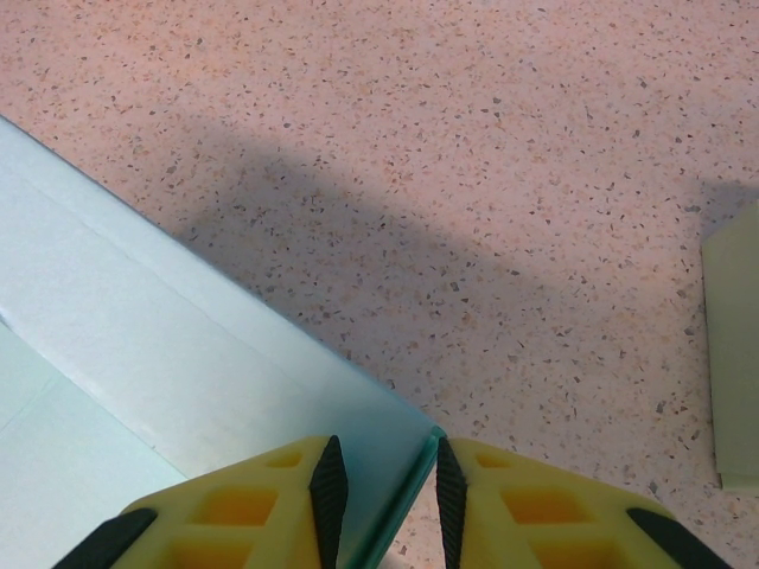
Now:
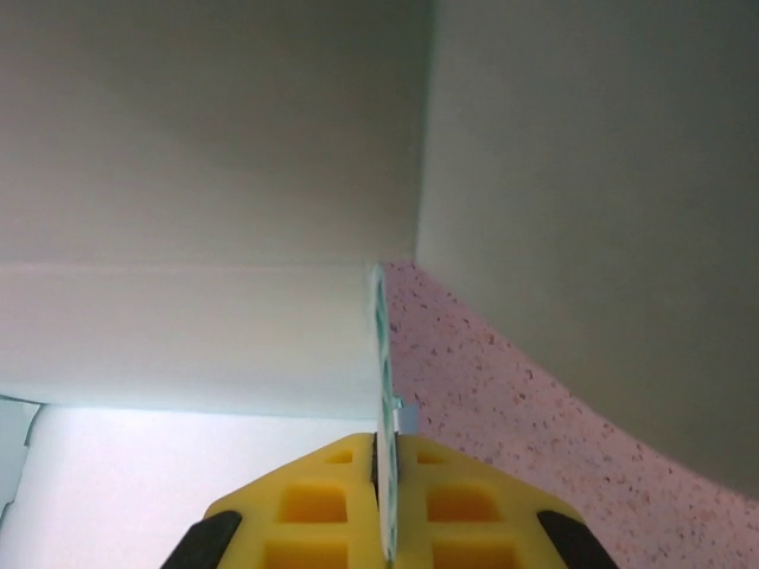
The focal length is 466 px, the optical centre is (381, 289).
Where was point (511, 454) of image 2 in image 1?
hidden
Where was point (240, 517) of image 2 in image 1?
on the gripper
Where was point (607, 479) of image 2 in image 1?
hidden
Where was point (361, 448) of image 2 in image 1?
moved
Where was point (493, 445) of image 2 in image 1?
hidden
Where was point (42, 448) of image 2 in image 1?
out of view
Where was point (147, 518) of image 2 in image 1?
out of view
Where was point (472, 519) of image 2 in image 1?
on the gripper
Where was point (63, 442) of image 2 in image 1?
out of view
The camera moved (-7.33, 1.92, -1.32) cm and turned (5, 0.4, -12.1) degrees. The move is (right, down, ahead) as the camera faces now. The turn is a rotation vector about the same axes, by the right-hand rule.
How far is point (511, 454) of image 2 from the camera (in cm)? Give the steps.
Same point in image 1: hidden, so can't triangulate
Depth by eye ≈ 19.2 cm
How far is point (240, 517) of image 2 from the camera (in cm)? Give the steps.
Same point in image 1: it moves with the camera, so can't triangulate
Depth by eye ≈ 6.1 cm
